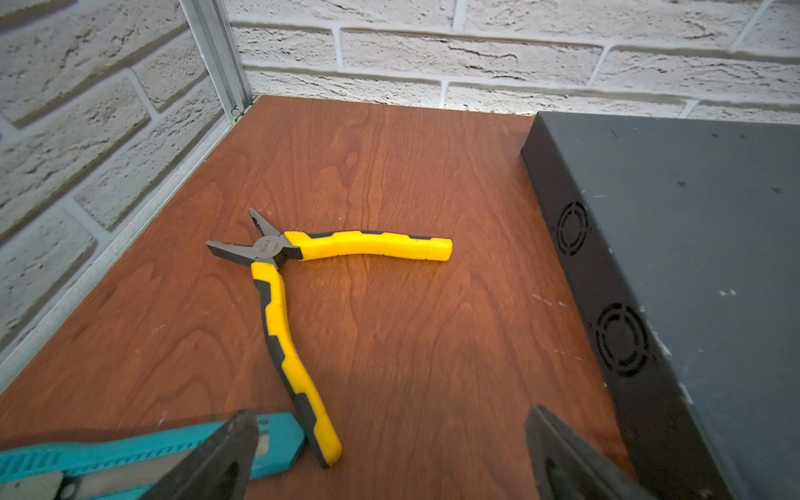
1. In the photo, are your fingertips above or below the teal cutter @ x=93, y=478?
above
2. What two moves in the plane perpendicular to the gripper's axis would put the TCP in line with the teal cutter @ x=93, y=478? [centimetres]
13.7 to the left, 5.3 down
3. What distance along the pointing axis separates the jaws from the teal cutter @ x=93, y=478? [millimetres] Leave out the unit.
9
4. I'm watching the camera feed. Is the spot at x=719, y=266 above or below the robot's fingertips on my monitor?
above
